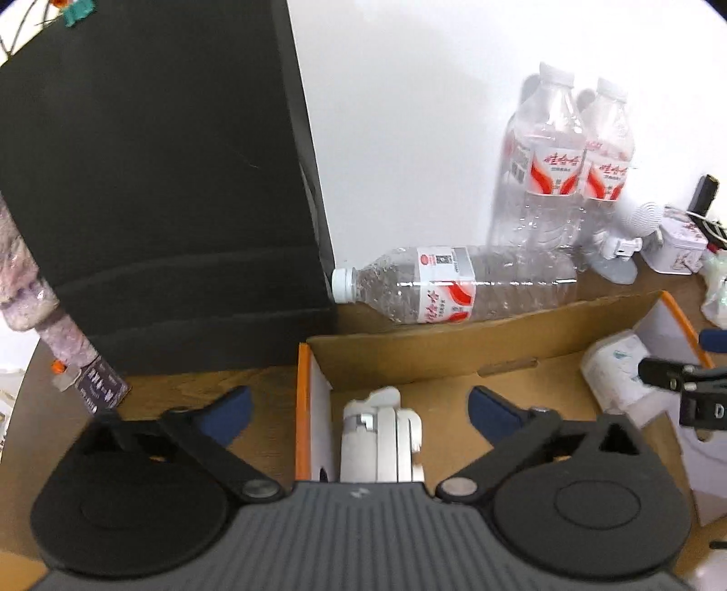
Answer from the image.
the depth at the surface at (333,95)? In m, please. approximately 0.238 m
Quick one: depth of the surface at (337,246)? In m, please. approximately 0.357 m
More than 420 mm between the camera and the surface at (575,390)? no
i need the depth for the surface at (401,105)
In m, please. approximately 0.249 m
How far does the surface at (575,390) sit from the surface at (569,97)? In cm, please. approximately 25.4 cm
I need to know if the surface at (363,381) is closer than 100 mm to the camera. no
